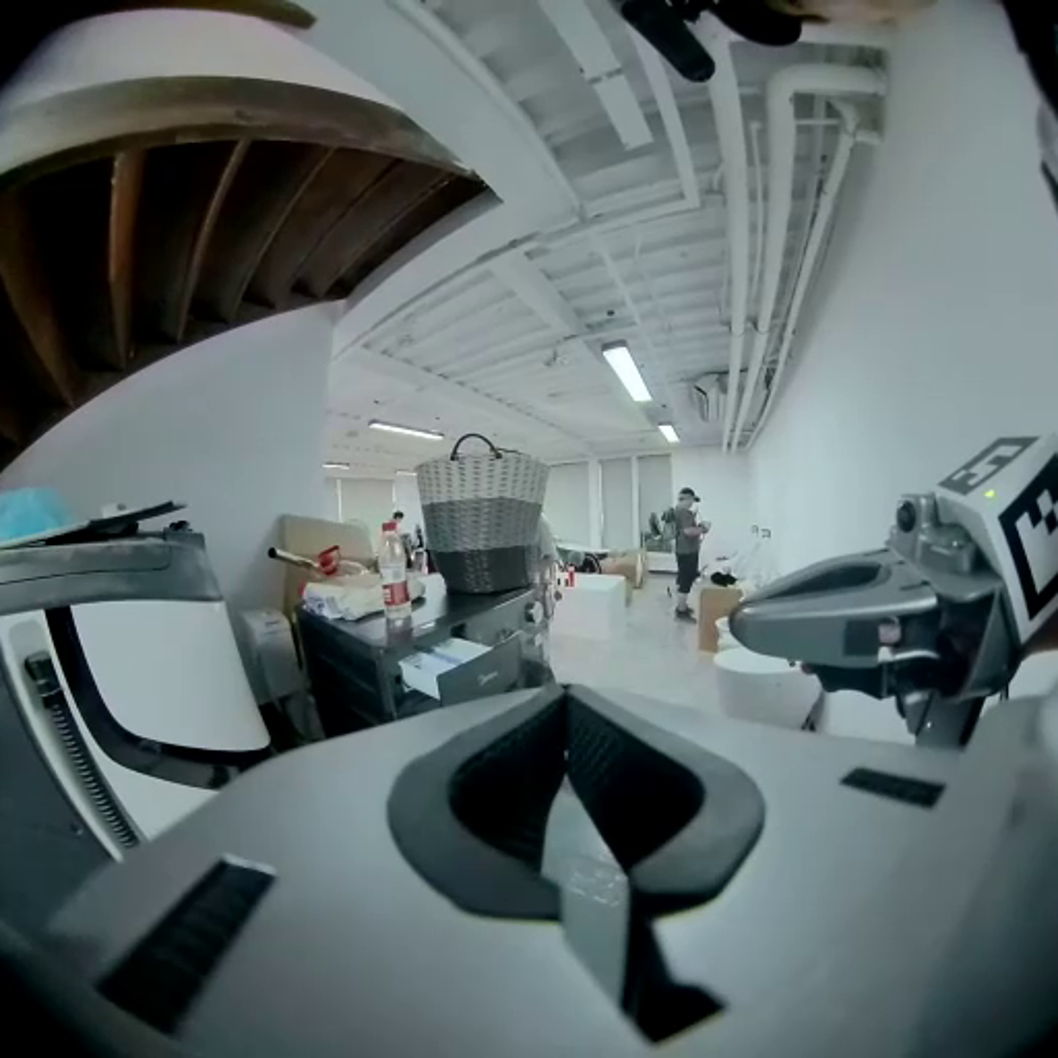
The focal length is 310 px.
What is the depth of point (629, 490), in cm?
484.9
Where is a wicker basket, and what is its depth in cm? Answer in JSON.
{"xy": [482, 501], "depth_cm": 88.0}
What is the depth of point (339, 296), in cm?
145.9
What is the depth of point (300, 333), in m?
1.341
